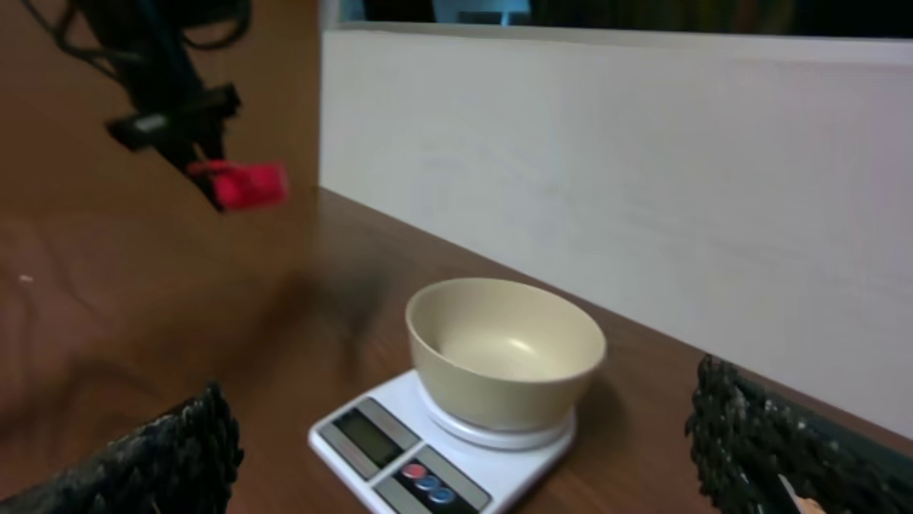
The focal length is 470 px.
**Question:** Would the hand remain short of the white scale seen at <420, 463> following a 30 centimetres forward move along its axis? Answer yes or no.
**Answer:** no

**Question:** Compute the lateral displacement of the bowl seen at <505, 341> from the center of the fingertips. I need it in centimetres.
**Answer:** Should be 5.2 centimetres to the right.

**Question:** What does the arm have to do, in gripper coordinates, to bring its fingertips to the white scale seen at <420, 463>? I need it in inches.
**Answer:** Move 1.0 inches to the left, 8.5 inches down and 7.1 inches forward.

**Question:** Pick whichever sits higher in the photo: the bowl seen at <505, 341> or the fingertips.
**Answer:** The bowl seen at <505, 341> is higher in the photo.

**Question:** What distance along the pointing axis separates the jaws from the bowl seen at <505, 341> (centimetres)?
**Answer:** The bowl seen at <505, 341>: 31.6 centimetres.

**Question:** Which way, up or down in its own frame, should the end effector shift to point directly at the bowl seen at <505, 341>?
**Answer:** In the gripper frame, the vertical direction toward the bowl seen at <505, 341> is down.

